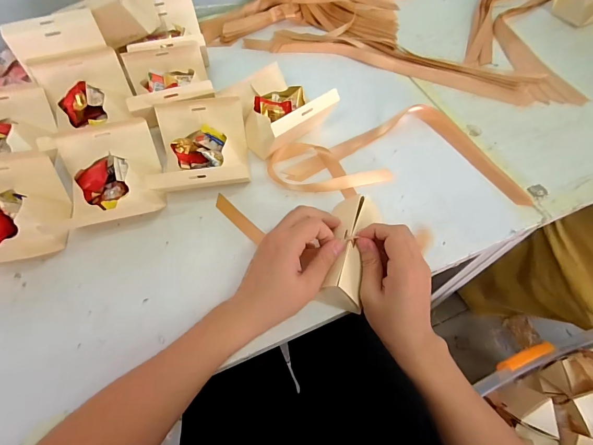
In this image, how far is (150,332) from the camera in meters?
0.386

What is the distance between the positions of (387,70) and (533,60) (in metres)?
0.291

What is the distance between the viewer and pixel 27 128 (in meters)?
0.504

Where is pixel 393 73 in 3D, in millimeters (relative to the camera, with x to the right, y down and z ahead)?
(180, -274, 612)

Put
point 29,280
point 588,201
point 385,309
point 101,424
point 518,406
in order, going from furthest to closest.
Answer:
point 518,406 > point 588,201 > point 29,280 > point 385,309 > point 101,424

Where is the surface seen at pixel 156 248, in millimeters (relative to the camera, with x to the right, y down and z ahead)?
(-189, 35, 446)

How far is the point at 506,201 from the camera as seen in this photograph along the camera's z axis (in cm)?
47.8

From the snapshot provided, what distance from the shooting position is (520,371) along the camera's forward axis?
66.2cm

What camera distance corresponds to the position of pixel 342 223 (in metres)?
0.407

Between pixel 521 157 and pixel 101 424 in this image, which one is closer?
pixel 101 424

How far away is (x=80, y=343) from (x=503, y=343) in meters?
1.191

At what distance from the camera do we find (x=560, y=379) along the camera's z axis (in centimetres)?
68.1

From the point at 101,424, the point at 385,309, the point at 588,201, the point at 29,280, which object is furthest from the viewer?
the point at 588,201

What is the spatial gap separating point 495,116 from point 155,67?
0.582m

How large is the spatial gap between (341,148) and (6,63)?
62.1 cm

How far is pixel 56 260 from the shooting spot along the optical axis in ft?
1.444

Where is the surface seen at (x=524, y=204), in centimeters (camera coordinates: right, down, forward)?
(32.9, -2.6, 47.8)

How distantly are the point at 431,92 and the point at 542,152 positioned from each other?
0.675 ft

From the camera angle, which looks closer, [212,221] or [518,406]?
[212,221]

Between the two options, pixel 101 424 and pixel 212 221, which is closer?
pixel 101 424

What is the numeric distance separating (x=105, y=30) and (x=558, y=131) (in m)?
0.762

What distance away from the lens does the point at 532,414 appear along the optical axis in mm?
640

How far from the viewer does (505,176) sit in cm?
50.4
